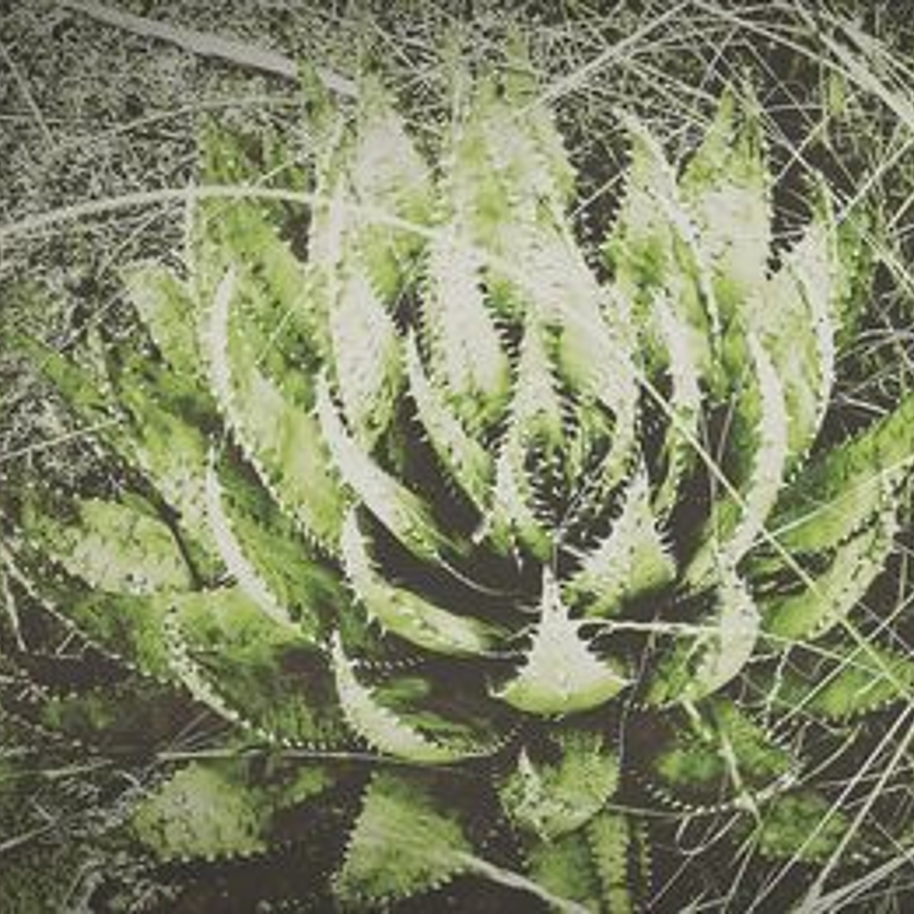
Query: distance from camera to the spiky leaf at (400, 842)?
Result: About 85.4 centimeters.
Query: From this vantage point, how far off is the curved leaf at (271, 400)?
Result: About 88.8 centimeters.
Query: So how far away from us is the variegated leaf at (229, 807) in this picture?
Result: About 86.5 centimeters.
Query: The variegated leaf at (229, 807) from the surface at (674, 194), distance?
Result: About 33.4 centimeters.
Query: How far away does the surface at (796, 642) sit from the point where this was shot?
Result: About 87.7 centimeters.
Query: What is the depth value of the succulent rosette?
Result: About 90.8 centimeters.
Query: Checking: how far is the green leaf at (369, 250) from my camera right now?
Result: About 92.7 centimeters.
